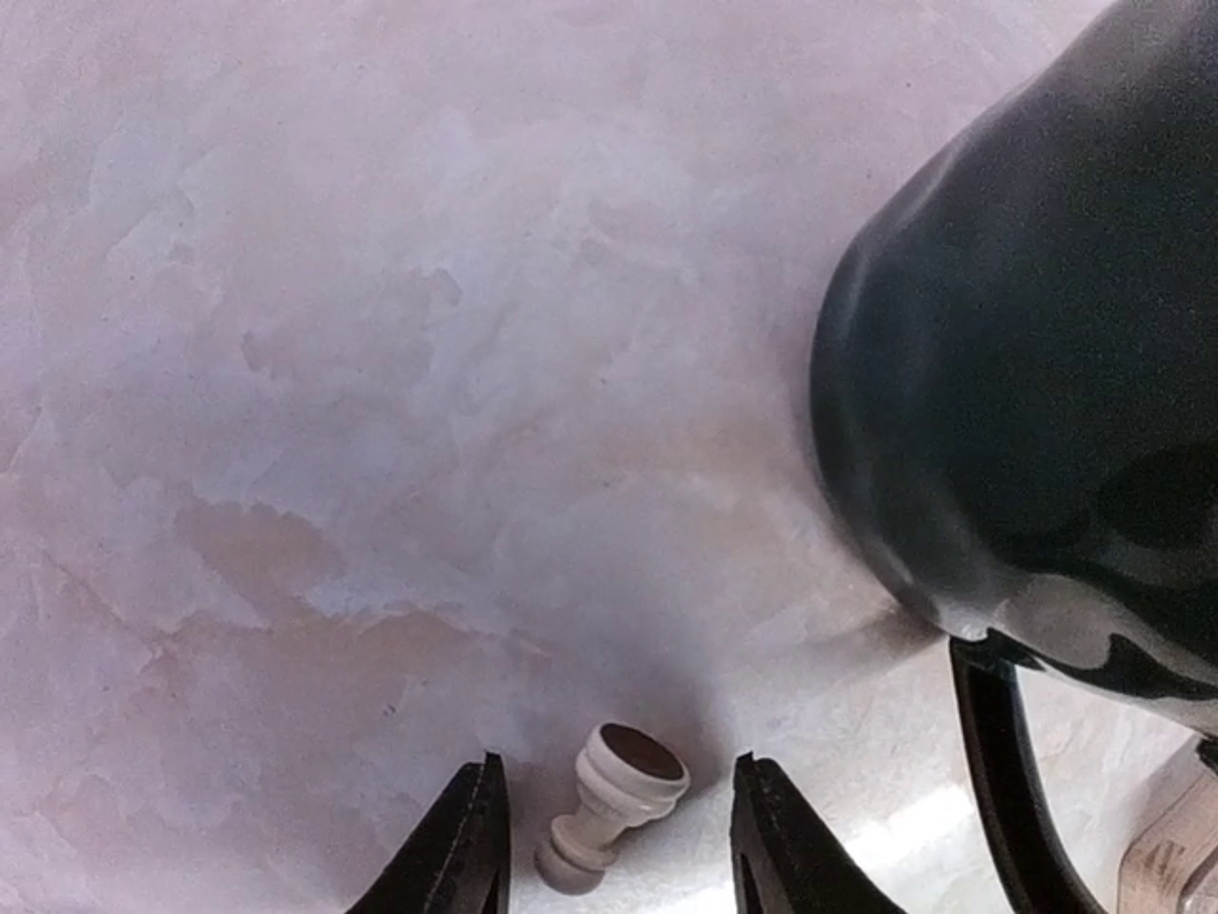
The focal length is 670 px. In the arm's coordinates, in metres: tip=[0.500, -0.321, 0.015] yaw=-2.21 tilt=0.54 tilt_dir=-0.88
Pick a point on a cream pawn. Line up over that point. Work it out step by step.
Cream pawn: at (606, 810)
Where the gripper would land: (619, 790)
Offset right in the image ≈ -0.002 m
Offset up in the image ≈ -0.002 m
Image right, in the arm's axes = (cos(yaw), sin(yaw)) = (cos(-2.21), sin(-2.21)) = (-0.597, -0.803)
Image up, in the arm's axes = (-sin(yaw), cos(yaw)) = (0.803, -0.597)
Move = offset right · image right + offset up · image up = -0.002 · (-0.597, -0.803) + (-0.002) · (0.803, -0.597) = (0.000, 0.003) m
Target = tip + move = (0.500, -0.321) + (0.000, 0.003) = (0.500, -0.318) m
Length of the move = √(0.000² + 0.003²) = 0.003 m
Lined up already (within 0.02 m)? 0.003 < 0.02, so yes
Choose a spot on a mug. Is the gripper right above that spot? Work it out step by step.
Mug: at (1038, 362)
Where the gripper would land: (619, 790)
Offset right in the image ≈ 0.027 m
Offset up in the image ≈ 0.055 m
Image right, in the arm's axes = (cos(yaw), sin(yaw)) = (cos(-2.21), sin(-2.21)) = (-0.597, -0.803)
Image up, in the arm's axes = (-sin(yaw), cos(yaw)) = (0.803, -0.597)
Move = offset right · image right + offset up · image up = 0.027 · (-0.597, -0.803) + 0.055 · (0.803, -0.597) = (0.028, -0.055) m
Target = tip + move = (0.500, -0.321) + (0.028, -0.055) = (0.528, -0.376) m
Length of the move = √(0.028² + (-0.055)²) = 0.062 m
Lined up (within 0.02 m)? 0.062 ≥ 0.02, so no
